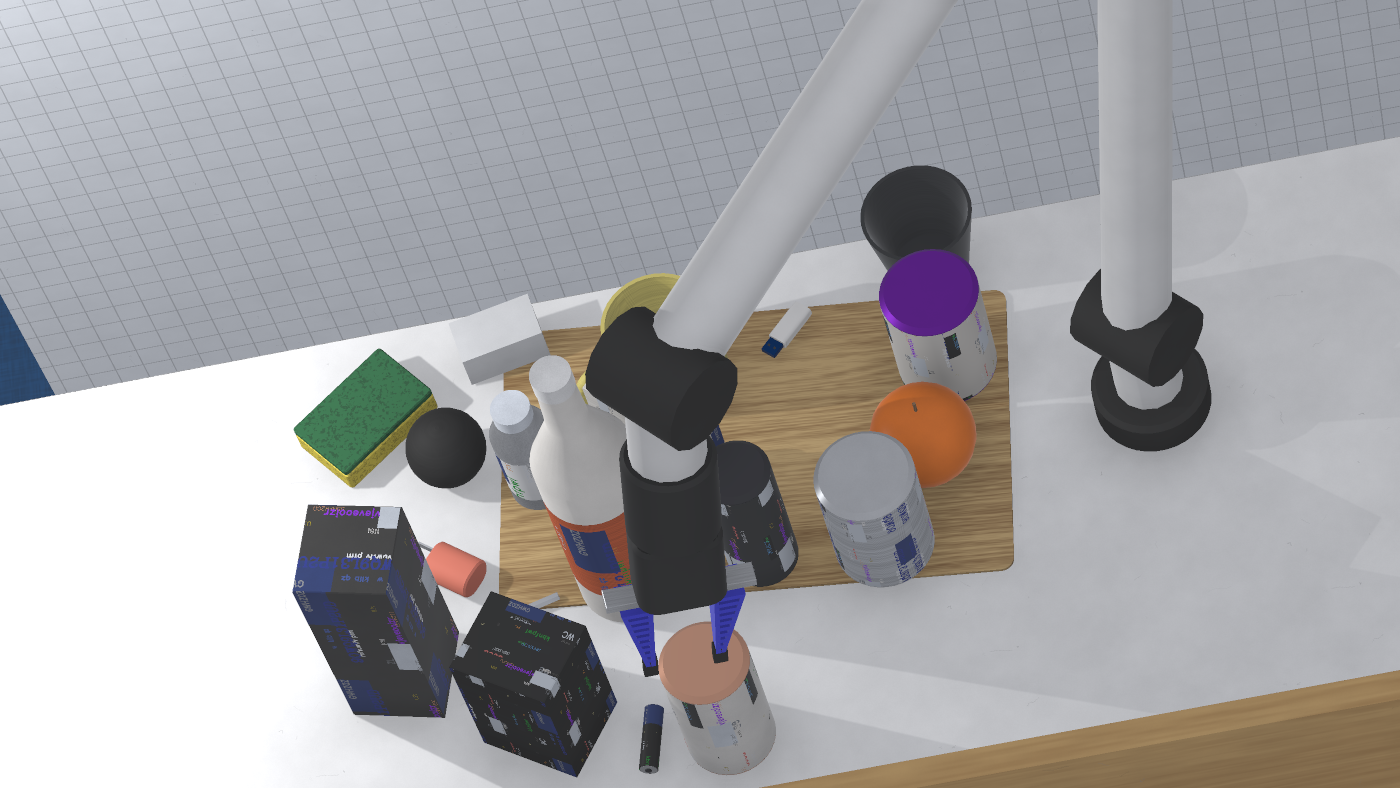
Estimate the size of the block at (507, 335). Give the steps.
Actual size ≈ 6.3 cm
Opposite edges: (460, 354), (538, 324)
Size in the image = sqrt((538 - 460)^2 + (354 - 324)^2) = 84 px
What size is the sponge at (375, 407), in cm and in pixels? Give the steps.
Actual size ≈ 9.7 cm
Opposite edges: (320, 461), (411, 373)
Size in the image = sqrt((411 - 320)^2 + (461 - 373)^2) = 127 px
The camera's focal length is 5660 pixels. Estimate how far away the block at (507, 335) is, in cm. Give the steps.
Distance = focal length * actual size / size in the image = 5660 * 6.3 / 84 = 424.5 cm
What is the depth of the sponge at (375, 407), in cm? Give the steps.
Distance = focal length * actual size / size in the image = 5660 * 9.7 / 127 = 432.3 cm
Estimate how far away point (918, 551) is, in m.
4.127
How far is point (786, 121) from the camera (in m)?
3.565
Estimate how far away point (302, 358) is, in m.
4.344
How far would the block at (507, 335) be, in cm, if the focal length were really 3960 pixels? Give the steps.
Distance = focal length * actual size / size in the image = 3960 * 6.3 / 84 = 297.0 cm
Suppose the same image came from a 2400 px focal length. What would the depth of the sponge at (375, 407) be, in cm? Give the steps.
Distance = focal length * actual size / size in the image = 2400 * 9.7 / 127 = 183.3 cm
